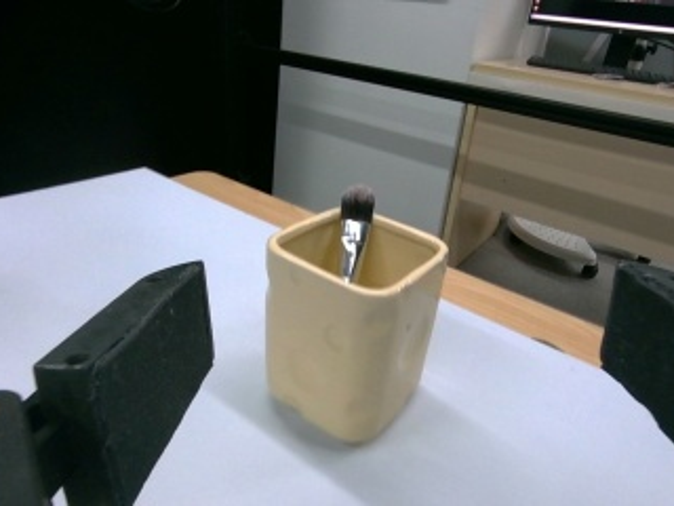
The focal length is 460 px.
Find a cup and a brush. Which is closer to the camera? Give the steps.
Cup: at (348, 329), depth ~ 21.9 cm
Brush: at (357, 201), depth ~ 28.0 cm
Depths: 21.9 < 28.0
Closer: cup
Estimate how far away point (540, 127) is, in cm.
128.8
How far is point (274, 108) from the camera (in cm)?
152.4
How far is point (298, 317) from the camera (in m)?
0.237
